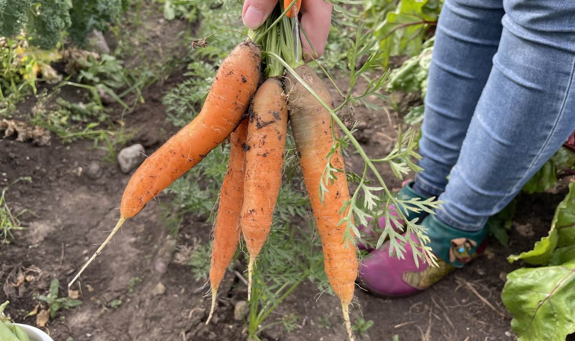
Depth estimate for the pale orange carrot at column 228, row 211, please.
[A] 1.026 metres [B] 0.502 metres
[B]
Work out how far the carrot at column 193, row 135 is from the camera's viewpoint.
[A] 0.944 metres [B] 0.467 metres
[B]
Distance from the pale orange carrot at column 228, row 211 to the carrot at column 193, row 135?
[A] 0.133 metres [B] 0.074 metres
[B]
